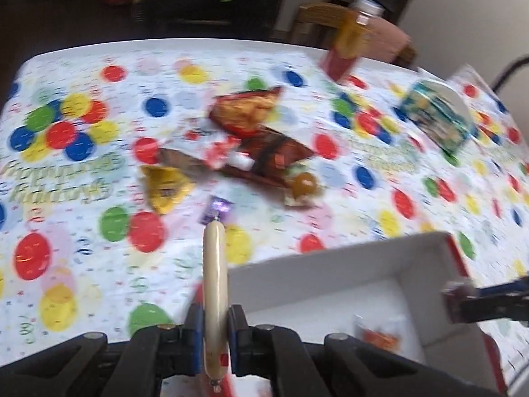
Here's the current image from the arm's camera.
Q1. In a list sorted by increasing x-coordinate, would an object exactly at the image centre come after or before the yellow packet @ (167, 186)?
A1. After

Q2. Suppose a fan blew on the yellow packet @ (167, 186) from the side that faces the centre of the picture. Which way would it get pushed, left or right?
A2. Left

